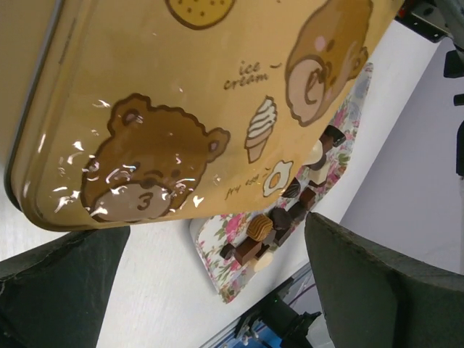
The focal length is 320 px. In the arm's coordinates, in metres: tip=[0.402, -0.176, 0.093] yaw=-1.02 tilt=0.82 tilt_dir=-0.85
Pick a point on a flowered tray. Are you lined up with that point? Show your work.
Flowered tray: at (218, 230)
Going straight down, the gripper lands at: (196, 205)
Error right in the image ~ 0.077 m
Error up in the image ~ -0.142 m
Image right, in the arm's axes = (cos(yaw), sin(yaw)) = (cos(-1.02), sin(-1.02)) = (0.523, -0.852)
Image up, in the arm's axes = (-sin(yaw), cos(yaw)) = (0.852, 0.523)
Move = error right * image right + error up * image up = 0.077 * (0.523, -0.852) + (-0.142) * (0.852, 0.523) = (-0.081, -0.140) m
Goal = tip + move = (0.402, -0.176) + (-0.081, -0.140) = (0.321, -0.316) m
Distance to move = sqrt((-0.081)**2 + (-0.140)**2) = 0.162 m
Lined up (within 0.02 m)? 0.162 >= 0.02, so no
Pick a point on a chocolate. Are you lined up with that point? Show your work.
Chocolate: at (250, 246)
Going straight down, the gripper lands at: (196, 205)
Error right in the image ~ 0.118 m
Error up in the image ~ -0.202 m
Image right, in the arm's axes = (cos(yaw), sin(yaw)) = (cos(-1.02), sin(-1.02)) = (0.523, -0.852)
Image up, in the arm's axes = (-sin(yaw), cos(yaw)) = (0.852, 0.523)
Move = error right * image right + error up * image up = 0.118 * (0.523, -0.852) + (-0.202) * (0.852, 0.523) = (-0.110, -0.206) m
Goal = tip + move = (0.402, -0.176) + (-0.110, -0.206) = (0.292, -0.382) m
Distance to move = sqrt((-0.110)**2 + (-0.206)**2) = 0.234 m
Lined up (within 0.02 m)? 0.234 >= 0.02, so no
